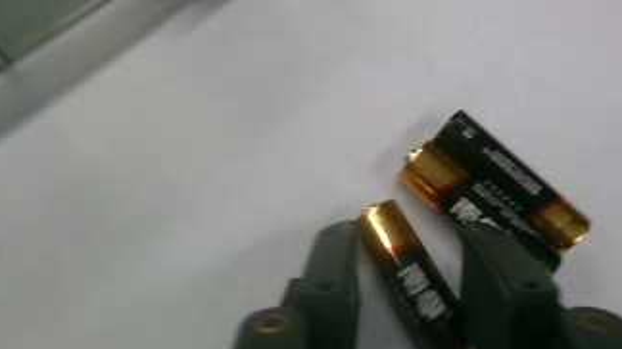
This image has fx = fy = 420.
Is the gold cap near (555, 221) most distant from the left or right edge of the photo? Left
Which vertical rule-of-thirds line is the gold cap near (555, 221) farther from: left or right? Left
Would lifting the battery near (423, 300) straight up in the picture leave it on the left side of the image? No
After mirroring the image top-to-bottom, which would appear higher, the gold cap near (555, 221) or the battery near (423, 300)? The battery
